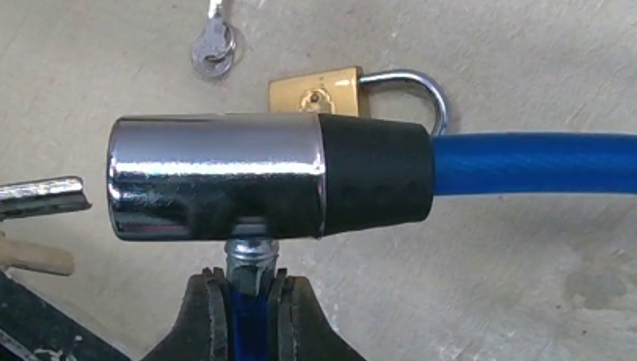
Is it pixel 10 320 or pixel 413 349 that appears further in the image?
pixel 10 320

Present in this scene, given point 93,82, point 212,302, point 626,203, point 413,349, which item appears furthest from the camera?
point 93,82

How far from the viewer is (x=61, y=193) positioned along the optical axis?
0.398ft

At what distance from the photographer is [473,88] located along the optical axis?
8.41 inches

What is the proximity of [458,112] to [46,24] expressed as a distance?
0.17 metres

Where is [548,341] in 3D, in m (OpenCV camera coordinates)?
(0.068, 0.048, 0.210)

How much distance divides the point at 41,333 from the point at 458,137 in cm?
21.7

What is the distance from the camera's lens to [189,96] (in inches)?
9.78

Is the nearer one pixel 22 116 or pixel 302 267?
pixel 302 267

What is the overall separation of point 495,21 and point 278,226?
119 millimetres

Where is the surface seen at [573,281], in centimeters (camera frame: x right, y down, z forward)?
(7.4, 3.0, 20.7)

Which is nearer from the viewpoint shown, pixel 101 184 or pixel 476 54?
pixel 476 54

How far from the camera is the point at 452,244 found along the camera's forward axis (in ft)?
0.72

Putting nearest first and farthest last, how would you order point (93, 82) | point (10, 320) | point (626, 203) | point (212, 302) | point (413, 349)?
point (212, 302), point (626, 203), point (413, 349), point (93, 82), point (10, 320)

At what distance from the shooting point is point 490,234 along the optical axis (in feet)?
0.70

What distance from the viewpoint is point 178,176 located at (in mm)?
119

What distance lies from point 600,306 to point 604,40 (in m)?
0.08

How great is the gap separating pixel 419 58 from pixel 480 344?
3.59 inches

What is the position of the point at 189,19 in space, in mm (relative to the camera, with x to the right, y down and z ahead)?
(-48, -59, 247)

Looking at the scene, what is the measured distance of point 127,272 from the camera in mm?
262

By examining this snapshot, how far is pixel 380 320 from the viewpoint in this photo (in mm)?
228

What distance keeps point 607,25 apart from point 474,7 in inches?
1.50

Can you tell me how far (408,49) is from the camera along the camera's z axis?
0.722ft
